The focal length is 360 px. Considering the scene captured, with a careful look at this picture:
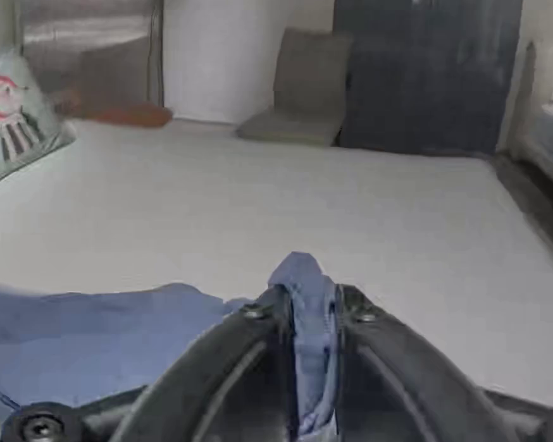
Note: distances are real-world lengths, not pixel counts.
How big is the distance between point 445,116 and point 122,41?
2.482 m

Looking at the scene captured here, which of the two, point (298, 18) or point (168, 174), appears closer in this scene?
point (168, 174)

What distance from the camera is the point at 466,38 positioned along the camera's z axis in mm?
2146

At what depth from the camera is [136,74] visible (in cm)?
237.6

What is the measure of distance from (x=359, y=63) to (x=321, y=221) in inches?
79.91

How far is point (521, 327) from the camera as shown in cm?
52.3

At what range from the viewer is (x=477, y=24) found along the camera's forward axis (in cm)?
207.2

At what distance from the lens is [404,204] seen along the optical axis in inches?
34.78

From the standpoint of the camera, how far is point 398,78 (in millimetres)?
2421

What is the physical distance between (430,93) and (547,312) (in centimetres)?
232.6

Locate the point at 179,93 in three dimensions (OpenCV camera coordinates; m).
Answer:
(-0.813, -1.000, 2.742)

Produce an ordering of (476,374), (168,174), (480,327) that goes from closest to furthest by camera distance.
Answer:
(476,374) → (480,327) → (168,174)

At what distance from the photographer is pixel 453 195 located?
0.918m

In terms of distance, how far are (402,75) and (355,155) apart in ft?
5.495

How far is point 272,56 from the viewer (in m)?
2.487

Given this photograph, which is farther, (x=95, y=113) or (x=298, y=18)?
(x=298, y=18)

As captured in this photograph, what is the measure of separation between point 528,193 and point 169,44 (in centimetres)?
288.6

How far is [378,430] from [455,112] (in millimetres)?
2904

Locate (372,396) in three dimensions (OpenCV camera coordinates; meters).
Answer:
(0.021, 0.043, 0.079)

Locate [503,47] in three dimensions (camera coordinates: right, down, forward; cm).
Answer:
(172.1, -124.2, 211.2)

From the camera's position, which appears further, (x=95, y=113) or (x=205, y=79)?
(x=205, y=79)

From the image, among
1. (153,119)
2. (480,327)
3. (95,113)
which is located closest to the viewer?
(480,327)

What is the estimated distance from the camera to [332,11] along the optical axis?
88.06 inches
